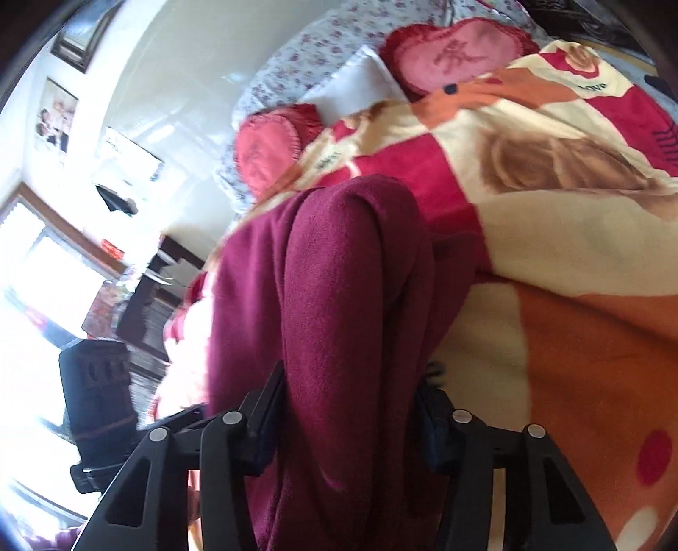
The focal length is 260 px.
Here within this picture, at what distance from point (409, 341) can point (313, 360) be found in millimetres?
37

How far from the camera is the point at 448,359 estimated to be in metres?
0.142

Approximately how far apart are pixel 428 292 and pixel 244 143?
846mm

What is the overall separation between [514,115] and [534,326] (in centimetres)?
26.1

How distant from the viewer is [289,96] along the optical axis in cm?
64.3

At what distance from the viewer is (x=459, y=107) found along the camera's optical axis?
260mm

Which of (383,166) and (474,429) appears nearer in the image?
(474,429)

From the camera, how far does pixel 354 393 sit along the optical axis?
8.3cm

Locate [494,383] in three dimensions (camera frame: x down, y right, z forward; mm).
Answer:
(47, 87, 125)

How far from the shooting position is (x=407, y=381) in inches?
3.64

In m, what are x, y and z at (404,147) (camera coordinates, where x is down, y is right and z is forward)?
(-0.203, 0.085, 0.297)

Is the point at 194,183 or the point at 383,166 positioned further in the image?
the point at 194,183

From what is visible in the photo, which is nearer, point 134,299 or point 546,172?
point 546,172

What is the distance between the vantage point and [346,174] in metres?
0.358

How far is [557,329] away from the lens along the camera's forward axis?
4.41 inches

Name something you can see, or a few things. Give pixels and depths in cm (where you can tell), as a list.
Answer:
- bright window (38, 288)
- garment (339, 305): 8.6 cm

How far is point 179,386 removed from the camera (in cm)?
43.9

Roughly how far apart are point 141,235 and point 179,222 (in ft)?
1.500
